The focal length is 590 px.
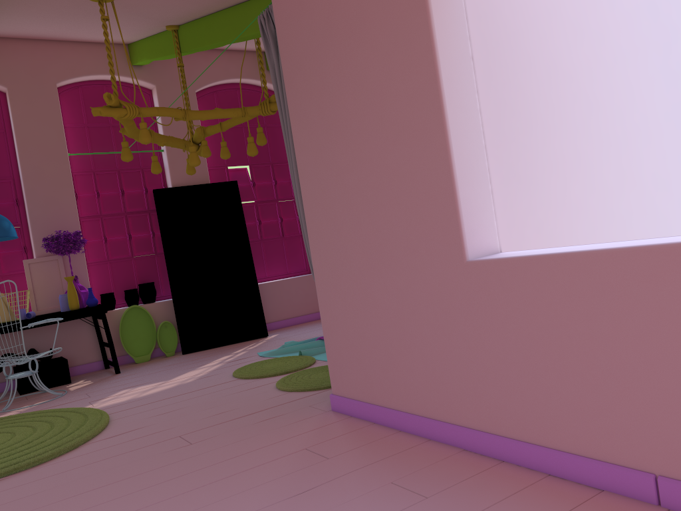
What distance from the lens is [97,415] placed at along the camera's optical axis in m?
4.62

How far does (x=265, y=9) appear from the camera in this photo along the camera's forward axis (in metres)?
4.07

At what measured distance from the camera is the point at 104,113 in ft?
15.1

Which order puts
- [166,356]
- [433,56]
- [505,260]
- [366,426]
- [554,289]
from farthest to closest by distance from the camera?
[166,356], [366,426], [433,56], [505,260], [554,289]

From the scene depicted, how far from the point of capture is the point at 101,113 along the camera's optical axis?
4.59 meters

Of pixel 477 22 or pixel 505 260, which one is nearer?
pixel 505 260

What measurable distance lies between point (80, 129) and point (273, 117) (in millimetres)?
2820

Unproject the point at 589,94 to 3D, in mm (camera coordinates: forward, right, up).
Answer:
(3443, 1454, 977)

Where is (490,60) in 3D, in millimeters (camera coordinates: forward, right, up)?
(3006, 764, 1030)

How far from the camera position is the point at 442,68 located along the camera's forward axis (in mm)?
2718

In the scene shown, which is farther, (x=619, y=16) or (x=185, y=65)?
(x=185, y=65)

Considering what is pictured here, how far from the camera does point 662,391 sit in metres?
2.04

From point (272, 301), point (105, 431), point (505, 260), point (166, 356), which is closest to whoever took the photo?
point (505, 260)

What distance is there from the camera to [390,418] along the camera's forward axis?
339 centimetres

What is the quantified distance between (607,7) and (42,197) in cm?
636

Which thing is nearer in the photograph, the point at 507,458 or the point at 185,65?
the point at 507,458

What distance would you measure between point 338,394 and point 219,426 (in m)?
0.86

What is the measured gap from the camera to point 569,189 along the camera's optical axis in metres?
3.29

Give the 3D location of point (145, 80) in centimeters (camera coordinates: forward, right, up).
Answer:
(788, -261, 243)

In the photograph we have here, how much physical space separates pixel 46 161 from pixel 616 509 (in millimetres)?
7142

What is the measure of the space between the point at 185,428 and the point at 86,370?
3.82 m

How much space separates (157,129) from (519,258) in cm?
678

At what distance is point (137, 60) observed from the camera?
7536mm
